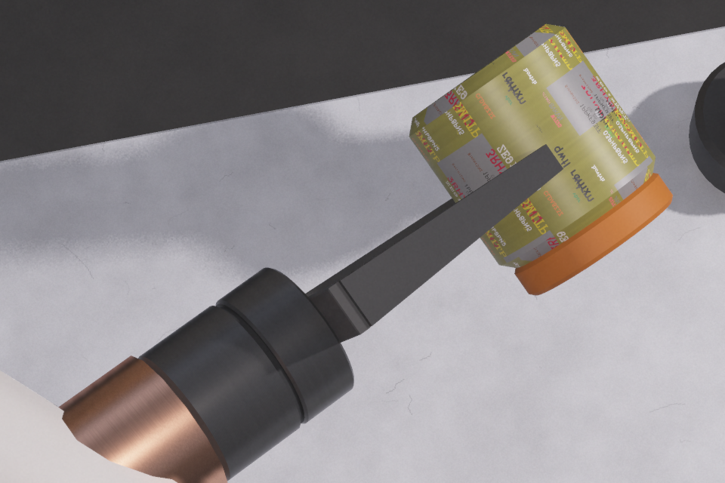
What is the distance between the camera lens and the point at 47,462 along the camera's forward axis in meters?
0.97

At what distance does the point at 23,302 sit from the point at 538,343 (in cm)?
27.3

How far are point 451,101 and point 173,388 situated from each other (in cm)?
17.2

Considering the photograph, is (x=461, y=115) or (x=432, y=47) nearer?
(x=461, y=115)

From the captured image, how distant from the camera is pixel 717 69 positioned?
52.35 inches

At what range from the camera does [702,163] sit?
132.8 centimetres

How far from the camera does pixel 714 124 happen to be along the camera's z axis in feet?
4.31

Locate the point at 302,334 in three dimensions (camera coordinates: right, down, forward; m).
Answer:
(-0.025, 0.038, 1.014)

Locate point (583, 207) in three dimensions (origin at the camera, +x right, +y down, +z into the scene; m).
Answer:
(0.093, -0.014, 1.045)

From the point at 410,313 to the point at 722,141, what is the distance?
0.618ft

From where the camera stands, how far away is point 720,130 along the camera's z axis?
51.67 inches

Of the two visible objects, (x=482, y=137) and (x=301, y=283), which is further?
(x=301, y=283)

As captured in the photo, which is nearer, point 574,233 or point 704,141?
point 574,233

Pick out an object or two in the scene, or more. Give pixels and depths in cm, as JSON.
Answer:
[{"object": "jar", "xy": [578, 135], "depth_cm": 104.8}]

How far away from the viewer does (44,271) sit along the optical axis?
132.0cm

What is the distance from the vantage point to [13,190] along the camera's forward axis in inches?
52.73

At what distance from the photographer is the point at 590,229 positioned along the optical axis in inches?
41.30

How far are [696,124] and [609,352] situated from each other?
0.13m
